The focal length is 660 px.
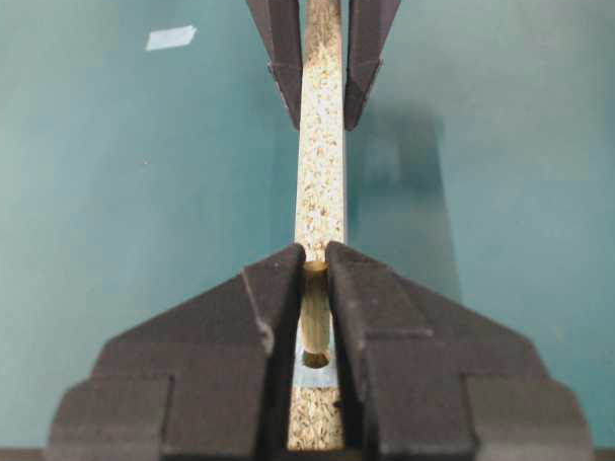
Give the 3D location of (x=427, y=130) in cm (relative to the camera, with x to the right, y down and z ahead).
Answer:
(5.6, -4.7, 31.0)

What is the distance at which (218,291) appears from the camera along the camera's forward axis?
0.380 feet

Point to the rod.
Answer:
(315, 314)

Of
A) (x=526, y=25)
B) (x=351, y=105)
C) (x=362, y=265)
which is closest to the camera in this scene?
(x=362, y=265)

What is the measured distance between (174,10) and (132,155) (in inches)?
5.00

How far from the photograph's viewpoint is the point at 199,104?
1.106 ft

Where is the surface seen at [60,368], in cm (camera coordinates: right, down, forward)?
(-9.2, 5.2, 24.6)

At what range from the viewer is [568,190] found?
27.9 cm

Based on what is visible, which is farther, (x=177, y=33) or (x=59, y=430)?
(x=177, y=33)

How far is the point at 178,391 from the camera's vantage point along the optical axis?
80 millimetres

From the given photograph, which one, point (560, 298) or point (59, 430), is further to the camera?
point (560, 298)

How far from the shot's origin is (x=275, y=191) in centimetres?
29.3

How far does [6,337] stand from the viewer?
0.256 metres

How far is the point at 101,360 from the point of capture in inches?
3.37

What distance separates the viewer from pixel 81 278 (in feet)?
0.891

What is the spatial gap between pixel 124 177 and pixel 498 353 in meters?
0.251

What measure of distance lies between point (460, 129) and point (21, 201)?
8.12 inches

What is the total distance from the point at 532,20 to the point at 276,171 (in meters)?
0.172
